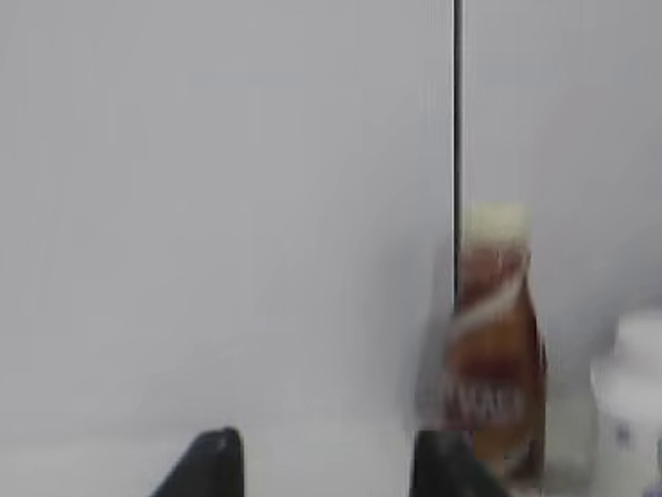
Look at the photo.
Going straight from the surface at [131, 106] to the surface at [648, 235] covers 319 mm.
Going straight from the surface at [40, 478] to the surface at [87, 54] covers 243 mm.
Going straight from the surface at [201, 144] to the surface at [427, 453] covers 407 mm.
Along the camera's viewing axis, the surface at [648, 235] is 550 mm out.
The surface at [87, 54] has a depth from the camera of 473 mm.
From the viewpoint of this photo, the surface at [40, 478] is 509 mm away.
The estimated depth of the surface at [131, 106] from the camera is 485 mm.
